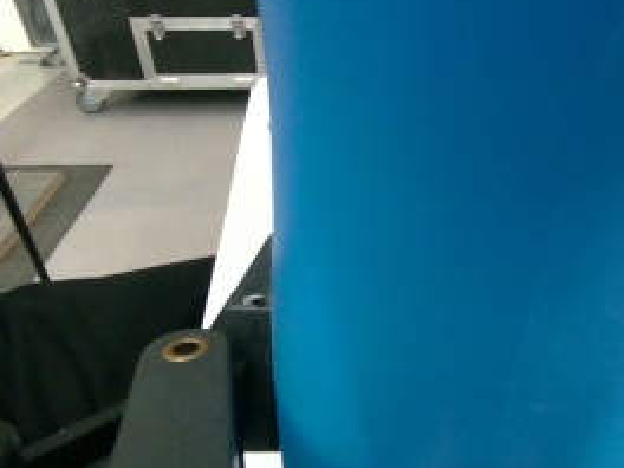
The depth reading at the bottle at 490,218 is 45 mm.
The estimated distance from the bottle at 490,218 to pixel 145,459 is 46 mm.
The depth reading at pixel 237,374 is 79 mm.
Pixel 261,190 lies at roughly 355 mm from the camera.
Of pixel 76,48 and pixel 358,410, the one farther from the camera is pixel 76,48.
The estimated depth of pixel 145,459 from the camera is 60 mm.
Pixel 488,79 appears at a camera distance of 40 mm.
